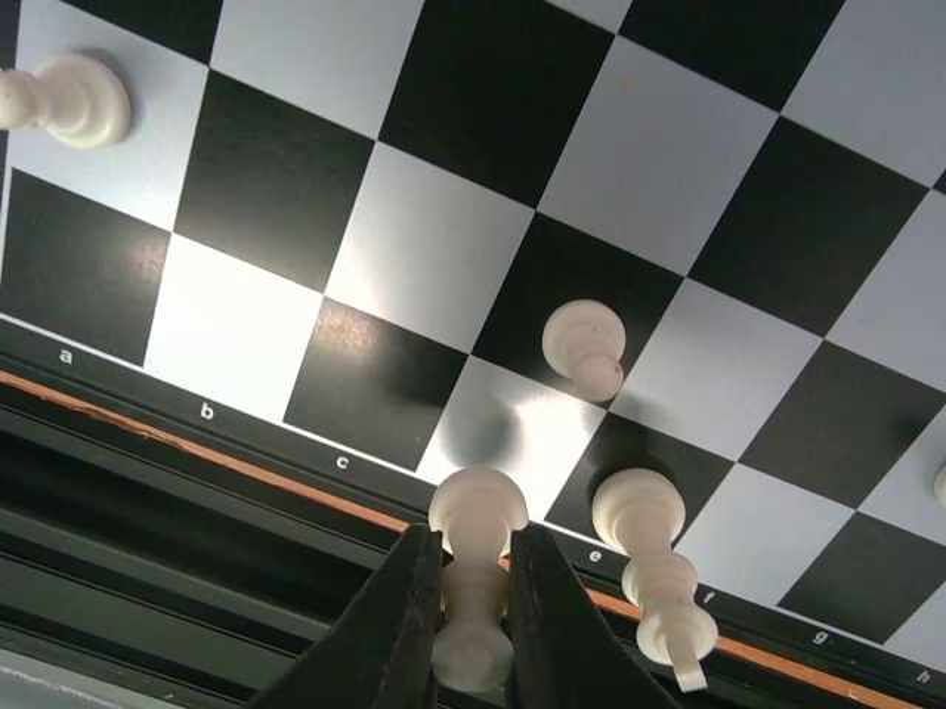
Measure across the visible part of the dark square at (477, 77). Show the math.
Real size ≈ 3.1 cm
Endpoints: (410, 48), (574, 120)
Apparent size = √((574 - 410)² + (120 - 48)²) = 179 px
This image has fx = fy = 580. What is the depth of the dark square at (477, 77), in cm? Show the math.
Distance = focal length × real size / apparent size = 580 × 3.1 / 179 = 10.0 cm
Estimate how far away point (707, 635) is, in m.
0.093
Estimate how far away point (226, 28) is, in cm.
9.9
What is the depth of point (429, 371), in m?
0.121
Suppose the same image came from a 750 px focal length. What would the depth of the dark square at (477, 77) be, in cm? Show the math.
Distance = focal length × real size / apparent size = 750 × 3.1 / 179 = 13.0 cm
